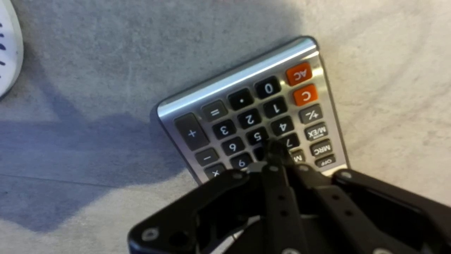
- camera frame: the location of the orange AC key @ (299, 74) relative to the calculator @ (259, 104), as left/right, up/down, forward/back distances? Answer in millimeters. No need to be exact.
= right by 22, up by 17, back by 8
- Is the 30 mm opening of the gripper wide enough for the orange AC key?
= Yes
